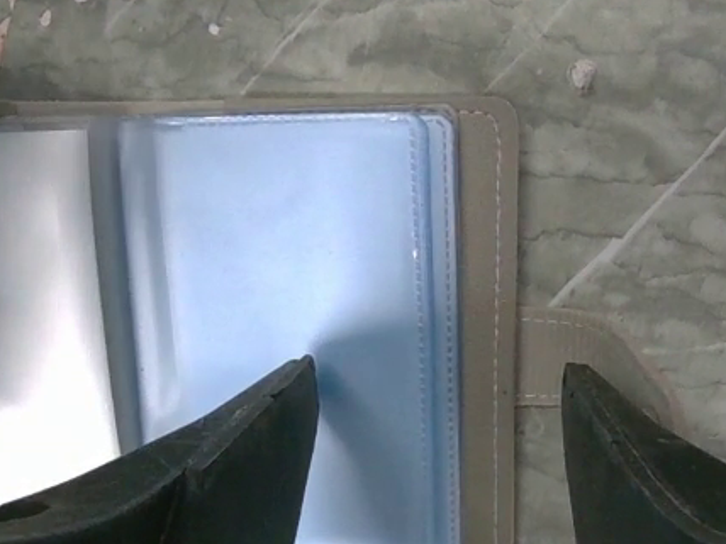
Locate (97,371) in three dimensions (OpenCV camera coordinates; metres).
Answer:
(-0.057, 0.022, 0.168)

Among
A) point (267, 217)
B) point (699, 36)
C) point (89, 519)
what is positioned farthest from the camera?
point (267, 217)

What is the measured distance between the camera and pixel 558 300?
148 mm

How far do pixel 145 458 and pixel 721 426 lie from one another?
0.370 ft

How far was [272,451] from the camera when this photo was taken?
0.387 ft

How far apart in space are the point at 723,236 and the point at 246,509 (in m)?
0.102

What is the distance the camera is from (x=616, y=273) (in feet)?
0.475

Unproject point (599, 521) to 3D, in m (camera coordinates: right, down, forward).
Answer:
(0.034, 0.035, 0.100)

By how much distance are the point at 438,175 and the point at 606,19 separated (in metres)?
0.044

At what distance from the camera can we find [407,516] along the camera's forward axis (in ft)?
0.529

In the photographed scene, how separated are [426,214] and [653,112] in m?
0.049

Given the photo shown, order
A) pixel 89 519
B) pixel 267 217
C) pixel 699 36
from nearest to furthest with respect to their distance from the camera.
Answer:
pixel 89 519 < pixel 699 36 < pixel 267 217

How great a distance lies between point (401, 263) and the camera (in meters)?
0.151

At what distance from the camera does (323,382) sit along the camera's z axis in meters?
0.158

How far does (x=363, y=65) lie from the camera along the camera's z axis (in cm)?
15.0

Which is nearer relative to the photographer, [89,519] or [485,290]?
[89,519]

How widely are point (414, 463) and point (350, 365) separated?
26mm

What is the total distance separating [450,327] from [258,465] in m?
0.056

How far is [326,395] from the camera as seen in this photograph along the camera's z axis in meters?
0.159

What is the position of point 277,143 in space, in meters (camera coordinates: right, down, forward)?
(-0.017, -0.026, 0.153)

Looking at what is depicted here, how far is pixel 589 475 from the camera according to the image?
0.356 ft

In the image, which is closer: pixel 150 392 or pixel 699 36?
pixel 699 36

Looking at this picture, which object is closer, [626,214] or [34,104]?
[626,214]
